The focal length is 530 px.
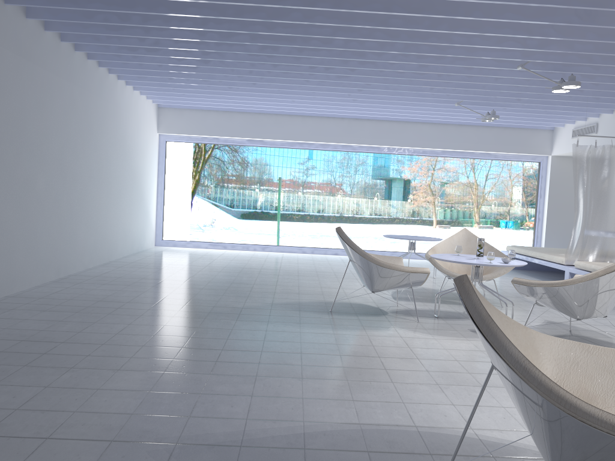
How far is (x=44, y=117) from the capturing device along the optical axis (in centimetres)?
517

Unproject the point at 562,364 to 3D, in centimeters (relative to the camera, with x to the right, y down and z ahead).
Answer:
(96, 51, 201)

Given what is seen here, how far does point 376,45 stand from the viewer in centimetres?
516

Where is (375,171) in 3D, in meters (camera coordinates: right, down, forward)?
(1.42, -1.25, 11.23)

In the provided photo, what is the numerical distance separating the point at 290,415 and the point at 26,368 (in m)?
1.49

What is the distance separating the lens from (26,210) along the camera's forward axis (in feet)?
16.1

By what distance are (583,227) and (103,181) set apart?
6.14 m

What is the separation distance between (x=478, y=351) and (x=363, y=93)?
4515 millimetres

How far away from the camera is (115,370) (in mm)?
2891

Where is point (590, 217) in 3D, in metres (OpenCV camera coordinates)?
(3.60, -0.16, 6.77)

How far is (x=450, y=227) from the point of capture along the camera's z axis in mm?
11334

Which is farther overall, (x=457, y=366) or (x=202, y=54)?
(x=202, y=54)

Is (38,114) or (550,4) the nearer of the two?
(550,4)

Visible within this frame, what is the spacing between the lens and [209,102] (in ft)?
28.2

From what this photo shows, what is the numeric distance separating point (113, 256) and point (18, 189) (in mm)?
2709

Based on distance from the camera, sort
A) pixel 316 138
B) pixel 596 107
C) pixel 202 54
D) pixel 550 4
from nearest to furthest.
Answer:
pixel 550 4, pixel 202 54, pixel 596 107, pixel 316 138

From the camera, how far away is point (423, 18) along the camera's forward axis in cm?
447

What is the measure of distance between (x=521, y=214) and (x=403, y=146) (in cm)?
362

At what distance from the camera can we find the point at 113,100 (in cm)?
707

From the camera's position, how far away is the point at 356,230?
1130 centimetres

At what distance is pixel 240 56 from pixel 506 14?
2.84 metres

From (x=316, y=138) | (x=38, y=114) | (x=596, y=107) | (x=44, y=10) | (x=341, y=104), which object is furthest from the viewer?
(x=316, y=138)

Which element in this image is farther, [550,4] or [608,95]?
[608,95]
